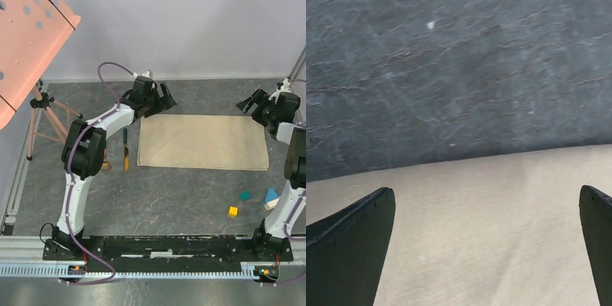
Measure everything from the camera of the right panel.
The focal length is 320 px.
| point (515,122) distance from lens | 23 cm |
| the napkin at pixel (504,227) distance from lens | 24 cm |
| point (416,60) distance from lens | 19 cm |
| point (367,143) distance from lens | 18 cm |
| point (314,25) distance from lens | 17 cm |
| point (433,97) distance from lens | 20 cm |
